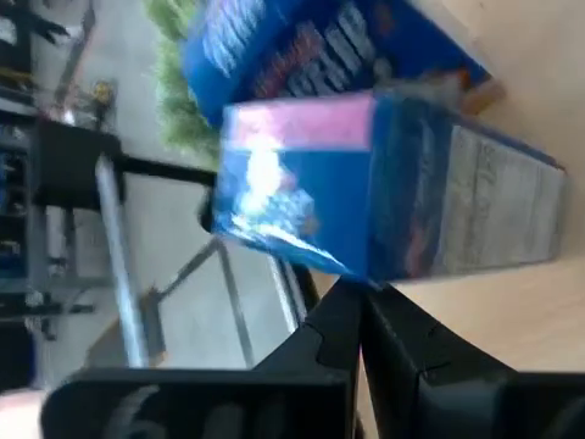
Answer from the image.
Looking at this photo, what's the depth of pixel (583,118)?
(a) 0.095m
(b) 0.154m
(b)
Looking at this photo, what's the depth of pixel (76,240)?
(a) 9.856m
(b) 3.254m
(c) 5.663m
(b)
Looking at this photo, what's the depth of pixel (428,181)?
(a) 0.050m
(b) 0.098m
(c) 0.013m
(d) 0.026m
(b)
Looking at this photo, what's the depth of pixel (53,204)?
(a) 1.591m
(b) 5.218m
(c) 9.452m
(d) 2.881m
(d)
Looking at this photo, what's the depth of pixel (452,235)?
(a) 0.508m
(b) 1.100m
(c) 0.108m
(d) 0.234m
(c)
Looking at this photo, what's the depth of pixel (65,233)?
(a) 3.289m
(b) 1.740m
(a)
